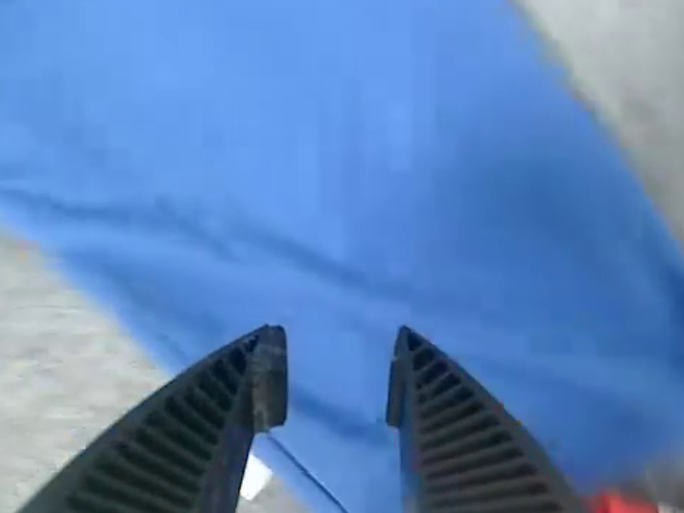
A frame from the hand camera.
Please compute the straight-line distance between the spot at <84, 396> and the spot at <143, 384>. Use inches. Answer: 0.8 inches
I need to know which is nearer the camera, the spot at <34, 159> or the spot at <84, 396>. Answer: the spot at <34, 159>
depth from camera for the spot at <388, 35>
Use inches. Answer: 7.2 inches
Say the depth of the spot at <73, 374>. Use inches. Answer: 8.5 inches
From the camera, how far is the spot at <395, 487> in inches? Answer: 9.3 inches
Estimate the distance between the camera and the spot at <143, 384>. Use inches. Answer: 8.6 inches
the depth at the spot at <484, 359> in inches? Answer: 8.7 inches
